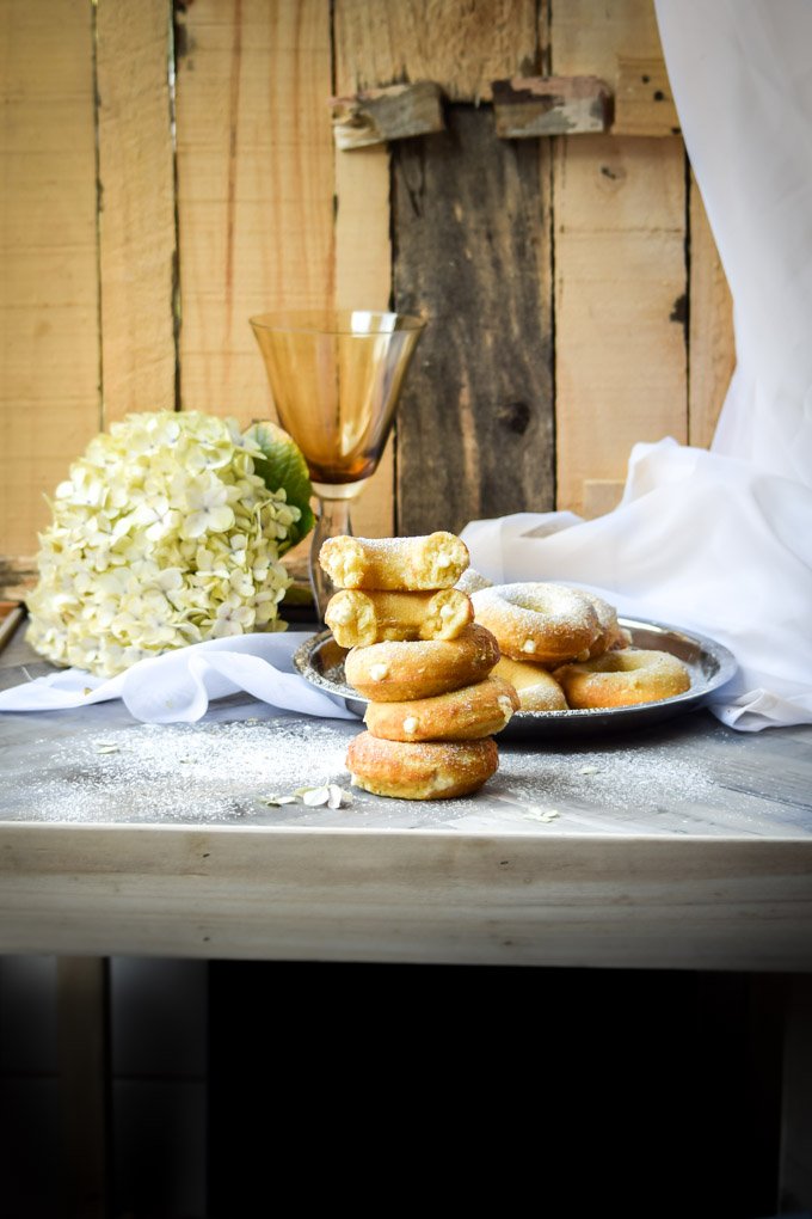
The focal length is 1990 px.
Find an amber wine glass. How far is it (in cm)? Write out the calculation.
Location: (336, 402)
Opposite edges: (321, 620), (338, 311)
Apparent size = √((338 - 321)² + (620 - 311)²) = 309 px
Physical size ≈ 19.9 cm
Distance = focal length · physical size / apparent size = 1990 · 19.9 / 309 = 128.2 cm
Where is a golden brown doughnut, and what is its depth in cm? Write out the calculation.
Location: (447, 714)
Opposite edges: (367, 726), (517, 704)
Apparent size = √((517 - 367)² + (726 - 704)²) = 152 px
Physical size ≈ 7.5 cm
Distance = focal length · physical size / apparent size = 1990 · 7.5 / 152 = 98.2 cm
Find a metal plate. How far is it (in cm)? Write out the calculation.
Location: (564, 724)
Opposite edges: (297, 669), (729, 680)
Apparent size = √((729 - 297)² + (680 - 669)²) = 432 px
Physical size ≈ 24.7 cm
Distance = focal length · physical size / apparent size = 1990 · 24.7 / 432 = 113.8 cm
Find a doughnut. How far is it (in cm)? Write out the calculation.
Location: (422, 666)
Opposite edges: (346, 678), (498, 653)
Apparent size = √((498 - 346)² + (678 - 653)²) = 154 px
Physical size ≈ 7.6 cm
Distance = focal length · physical size / apparent size = 1990 · 7.6 / 154 = 98.2 cm
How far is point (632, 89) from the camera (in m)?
1.437
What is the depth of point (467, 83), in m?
1.454
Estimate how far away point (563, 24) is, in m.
1.440
